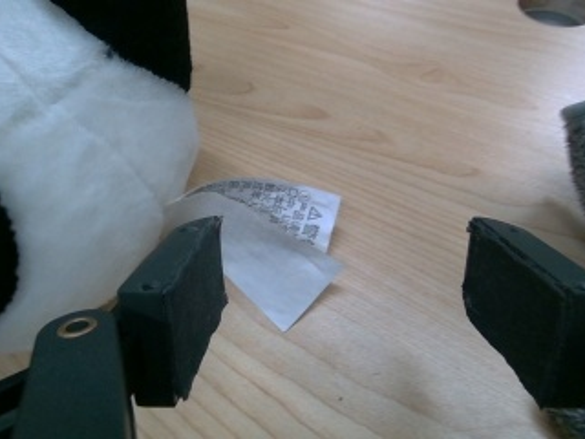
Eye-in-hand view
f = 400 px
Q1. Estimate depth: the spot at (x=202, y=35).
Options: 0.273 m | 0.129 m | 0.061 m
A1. 0.273 m

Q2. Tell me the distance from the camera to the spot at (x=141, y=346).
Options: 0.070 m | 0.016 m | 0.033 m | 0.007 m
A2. 0.070 m

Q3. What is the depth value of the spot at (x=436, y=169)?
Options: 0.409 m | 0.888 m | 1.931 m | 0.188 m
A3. 0.188 m

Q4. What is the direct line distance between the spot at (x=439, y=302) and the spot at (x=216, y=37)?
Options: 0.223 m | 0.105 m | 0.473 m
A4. 0.223 m

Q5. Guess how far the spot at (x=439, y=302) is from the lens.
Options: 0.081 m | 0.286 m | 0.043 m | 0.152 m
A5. 0.152 m

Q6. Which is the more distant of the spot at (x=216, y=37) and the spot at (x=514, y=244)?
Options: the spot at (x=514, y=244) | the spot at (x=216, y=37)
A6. the spot at (x=216, y=37)

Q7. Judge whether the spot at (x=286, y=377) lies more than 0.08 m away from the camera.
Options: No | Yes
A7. Yes

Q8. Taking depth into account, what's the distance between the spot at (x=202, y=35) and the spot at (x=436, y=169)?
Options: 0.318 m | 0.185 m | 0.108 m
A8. 0.185 m

